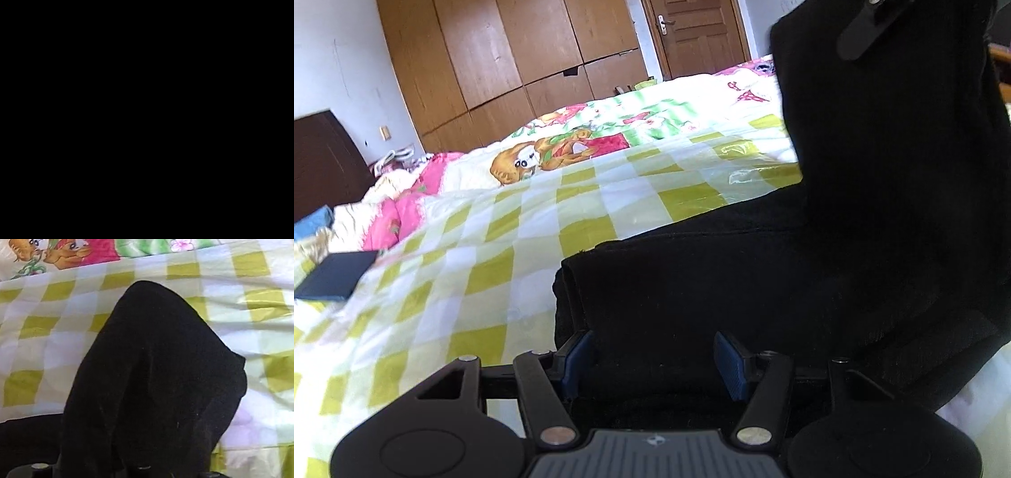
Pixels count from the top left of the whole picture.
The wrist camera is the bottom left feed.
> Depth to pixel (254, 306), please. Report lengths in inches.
roughly 16 inches
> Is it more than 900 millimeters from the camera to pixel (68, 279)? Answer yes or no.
no
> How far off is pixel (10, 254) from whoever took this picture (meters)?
roughly 0.77 meters
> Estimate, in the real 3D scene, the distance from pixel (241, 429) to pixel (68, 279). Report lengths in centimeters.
roughly 41 centimeters
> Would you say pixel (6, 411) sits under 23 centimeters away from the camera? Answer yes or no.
no
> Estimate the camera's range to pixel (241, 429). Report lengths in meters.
roughly 0.30 meters
